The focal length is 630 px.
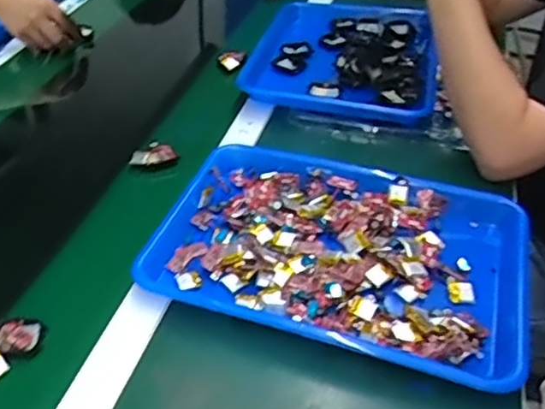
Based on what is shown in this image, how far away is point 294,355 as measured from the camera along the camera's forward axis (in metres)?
0.51

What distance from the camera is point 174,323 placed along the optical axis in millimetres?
527

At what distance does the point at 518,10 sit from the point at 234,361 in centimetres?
84.3

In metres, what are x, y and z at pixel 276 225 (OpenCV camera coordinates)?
(0.004, 0.021, 0.631)

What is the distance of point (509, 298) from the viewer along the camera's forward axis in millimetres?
577

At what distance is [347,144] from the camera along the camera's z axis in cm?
80.9

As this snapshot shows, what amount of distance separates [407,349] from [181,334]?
18.3 cm

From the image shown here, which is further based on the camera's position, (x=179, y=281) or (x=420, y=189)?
(x=420, y=189)

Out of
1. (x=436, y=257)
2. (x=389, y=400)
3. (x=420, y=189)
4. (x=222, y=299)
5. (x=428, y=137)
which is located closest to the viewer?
(x=389, y=400)

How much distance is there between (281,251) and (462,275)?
165 mm

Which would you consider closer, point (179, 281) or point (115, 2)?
point (179, 281)

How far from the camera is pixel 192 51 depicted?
1.89 m

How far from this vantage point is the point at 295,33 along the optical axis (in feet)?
3.46

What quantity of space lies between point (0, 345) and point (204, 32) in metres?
1.47

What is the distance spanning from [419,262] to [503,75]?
0.781ft

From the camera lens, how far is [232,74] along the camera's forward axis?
3.017 feet

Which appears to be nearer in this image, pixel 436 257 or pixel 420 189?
pixel 436 257

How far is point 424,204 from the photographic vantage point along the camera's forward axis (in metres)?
0.66

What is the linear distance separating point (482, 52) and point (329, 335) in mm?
372

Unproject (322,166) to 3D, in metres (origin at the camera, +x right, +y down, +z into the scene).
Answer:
(0.055, -0.042, 0.702)

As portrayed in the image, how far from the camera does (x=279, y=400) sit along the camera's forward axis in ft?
1.60

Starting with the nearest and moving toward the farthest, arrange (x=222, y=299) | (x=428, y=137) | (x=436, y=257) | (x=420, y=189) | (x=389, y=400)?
1. (x=389, y=400)
2. (x=222, y=299)
3. (x=436, y=257)
4. (x=420, y=189)
5. (x=428, y=137)

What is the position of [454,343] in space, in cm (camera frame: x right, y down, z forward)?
(14.3, 11.0, 51.5)
